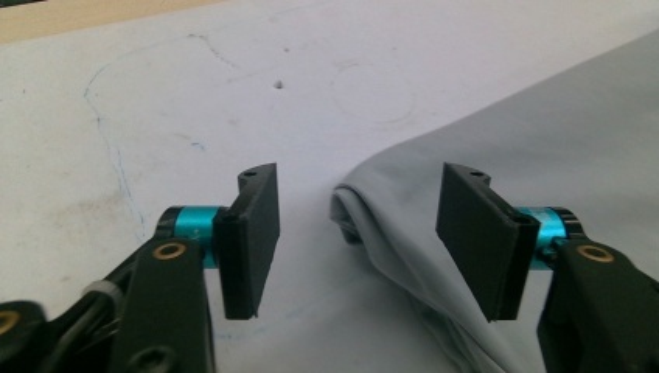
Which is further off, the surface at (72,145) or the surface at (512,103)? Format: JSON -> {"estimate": "surface at (512,103)"}
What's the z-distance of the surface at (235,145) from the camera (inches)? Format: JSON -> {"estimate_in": 6.5}
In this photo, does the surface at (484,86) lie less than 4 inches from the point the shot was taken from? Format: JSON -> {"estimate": false}
